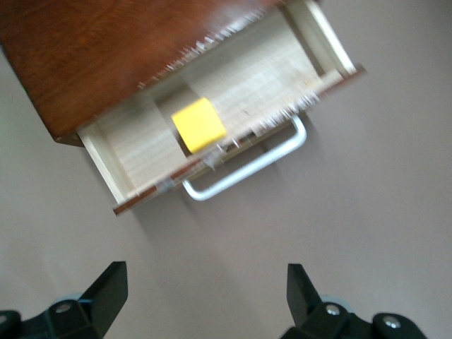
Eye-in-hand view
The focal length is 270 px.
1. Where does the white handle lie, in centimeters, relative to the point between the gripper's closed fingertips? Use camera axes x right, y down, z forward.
(9.8, -9.7, 17.9)
